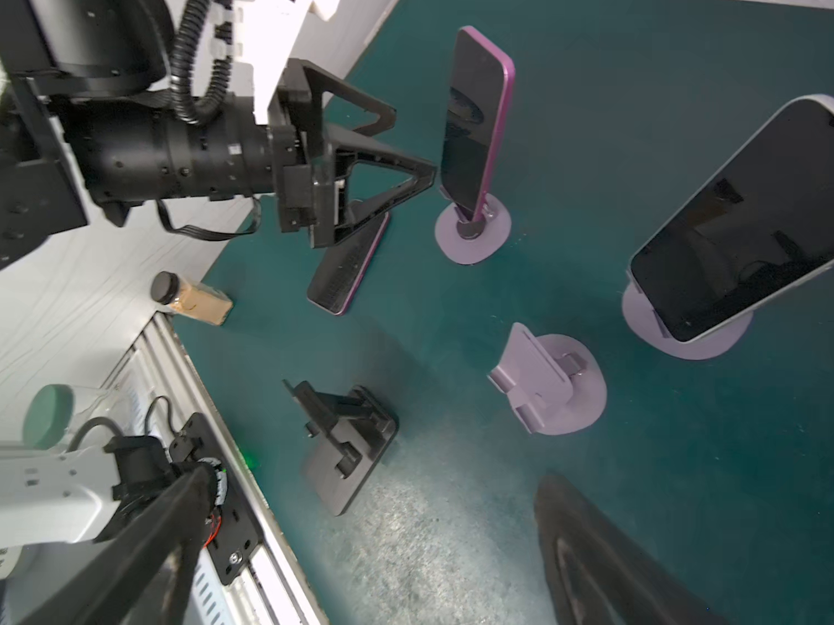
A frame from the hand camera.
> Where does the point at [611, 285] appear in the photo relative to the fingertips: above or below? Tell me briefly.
The point at [611, 285] appears above the fingertips in the photo.
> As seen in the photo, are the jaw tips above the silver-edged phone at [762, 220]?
No.
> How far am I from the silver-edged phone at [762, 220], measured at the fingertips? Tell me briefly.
Measured at the fingertips, my distance to the silver-edged phone at [762, 220] is 26.3 cm.
